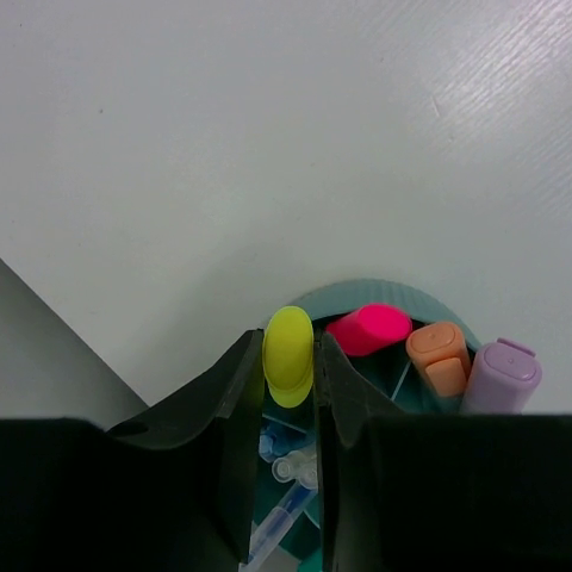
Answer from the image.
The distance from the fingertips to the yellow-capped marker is 3 millimeters.
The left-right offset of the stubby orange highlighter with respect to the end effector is 59 millimeters to the right.
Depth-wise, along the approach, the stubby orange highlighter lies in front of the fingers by 20 millimeters.
